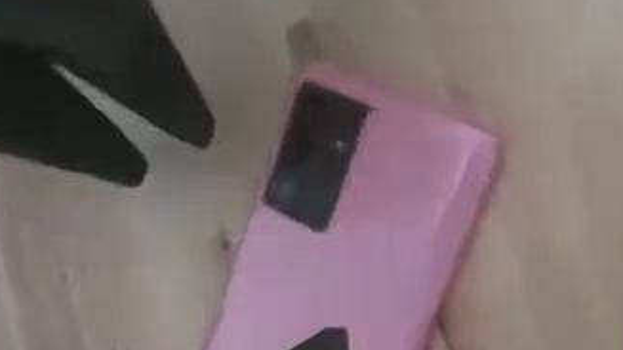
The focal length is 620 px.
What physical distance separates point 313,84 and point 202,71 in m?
0.053

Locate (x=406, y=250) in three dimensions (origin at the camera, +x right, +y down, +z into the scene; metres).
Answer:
(0.027, 0.021, 0.172)

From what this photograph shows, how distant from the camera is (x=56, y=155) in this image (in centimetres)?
20.6

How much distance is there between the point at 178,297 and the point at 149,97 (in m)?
0.082

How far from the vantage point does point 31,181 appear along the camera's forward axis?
28.9 cm

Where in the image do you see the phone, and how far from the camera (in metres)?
(357, 250), 0.183 metres

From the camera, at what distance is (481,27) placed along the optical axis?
0.559 ft

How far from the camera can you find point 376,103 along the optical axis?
0.185 meters

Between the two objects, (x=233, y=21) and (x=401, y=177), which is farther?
(x=233, y=21)

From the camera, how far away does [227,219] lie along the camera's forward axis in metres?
0.222

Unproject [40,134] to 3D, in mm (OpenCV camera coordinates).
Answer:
(-79, -11, 205)

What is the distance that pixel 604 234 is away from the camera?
14.4cm

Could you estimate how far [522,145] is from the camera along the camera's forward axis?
0.523ft

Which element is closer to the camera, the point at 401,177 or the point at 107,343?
the point at 401,177

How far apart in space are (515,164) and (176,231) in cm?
12.9

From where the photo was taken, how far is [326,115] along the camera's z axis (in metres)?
0.193

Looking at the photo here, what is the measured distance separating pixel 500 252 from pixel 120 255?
0.503ft

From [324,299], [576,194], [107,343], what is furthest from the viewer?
[107,343]
